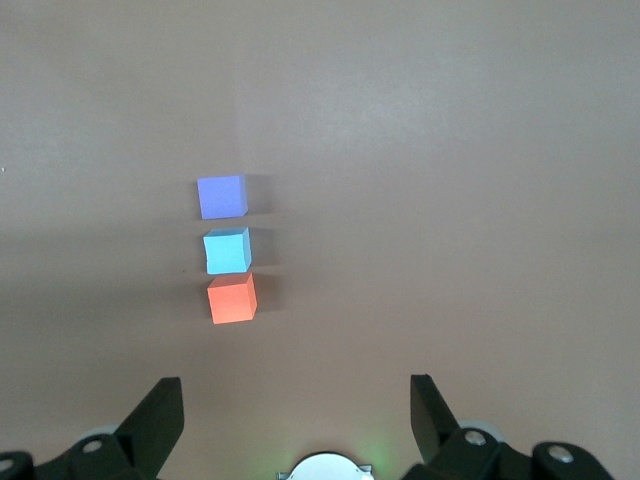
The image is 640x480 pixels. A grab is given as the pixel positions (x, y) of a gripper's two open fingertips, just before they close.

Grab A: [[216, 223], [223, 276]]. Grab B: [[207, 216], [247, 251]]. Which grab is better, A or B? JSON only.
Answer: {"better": "A", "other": "finger_hits_object"}

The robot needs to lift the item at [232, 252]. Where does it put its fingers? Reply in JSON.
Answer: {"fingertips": [[201, 244], [257, 253]]}

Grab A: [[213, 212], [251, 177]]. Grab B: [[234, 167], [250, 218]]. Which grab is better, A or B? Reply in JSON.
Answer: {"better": "B", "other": "finger_hits_object"}

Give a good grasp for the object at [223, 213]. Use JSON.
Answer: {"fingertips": [[198, 197], [252, 193]]}

